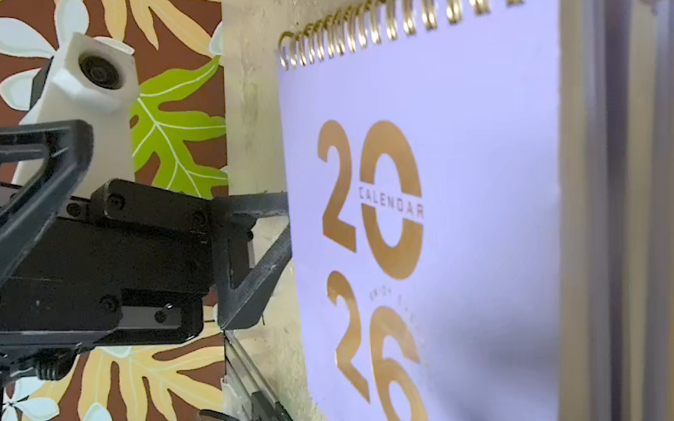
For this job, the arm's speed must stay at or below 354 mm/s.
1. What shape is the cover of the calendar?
Rectangular
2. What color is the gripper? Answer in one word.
Black
3. What is the distance between the camera and the point at (324, 99)? Tell me briefly.
Looks like 14.7 centimeters.
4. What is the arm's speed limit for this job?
354 mm/s
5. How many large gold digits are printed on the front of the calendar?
Four digits
